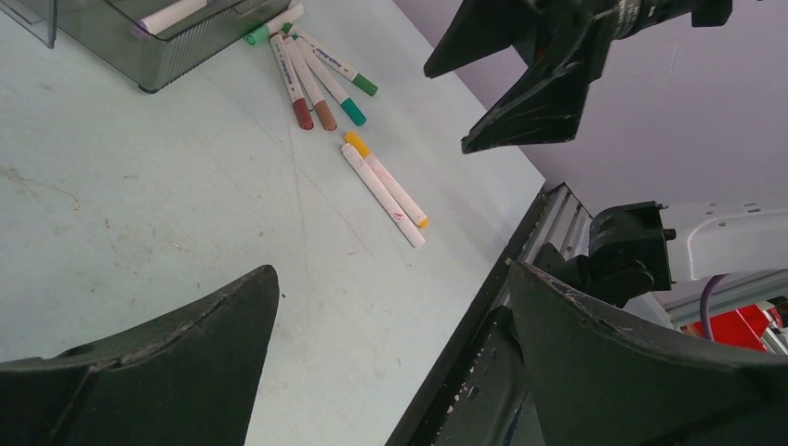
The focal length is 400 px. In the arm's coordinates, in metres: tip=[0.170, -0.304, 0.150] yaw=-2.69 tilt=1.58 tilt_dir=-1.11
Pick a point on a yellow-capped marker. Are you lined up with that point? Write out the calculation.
Yellow-capped marker: pixel (354, 139)
Spot straight below the gripper: (252, 378)
Gap right in the picture ≈ 0.041 m
Gap up in the picture ≈ 0.240 m
Picture right, in the arm's axes = (cos(yaw), sin(yaw)) = (cos(-2.69), sin(-2.69)) = (-0.900, -0.436)
Picture up, in the arm's axes = (-sin(yaw), cos(yaw)) = (0.436, -0.900)
Move = gap right × picture right + gap up × picture up = 0.041 × (-0.900, -0.436) + 0.240 × (0.436, -0.900) = (0.068, -0.234) m
Target = tip + move = (0.170, -0.304) + (0.068, -0.234) = (0.238, -0.538) m
Distance to move = √(0.068² + (-0.234)²) = 0.244 m
Lined up (within 0.02 m)? 0.244 ≥ 0.02, so no
